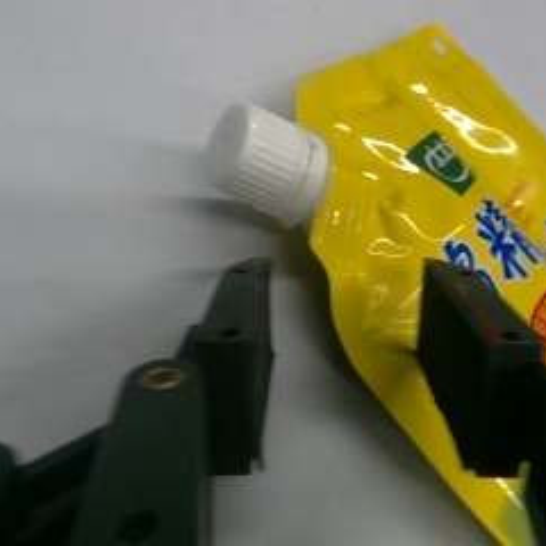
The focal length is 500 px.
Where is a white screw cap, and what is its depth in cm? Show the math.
Location: (267, 153)
Edges: (213, 136), (325, 192)
Apparent size = √((325 - 213)² + (192 - 136)²) = 125 px
True size ≈ 2.5 cm
Depth = focal length · true size / apparent size = 500 · 2.5 / 125 = 10.0 cm
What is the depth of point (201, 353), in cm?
6.9
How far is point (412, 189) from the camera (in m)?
0.125
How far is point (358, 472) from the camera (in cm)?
11.0
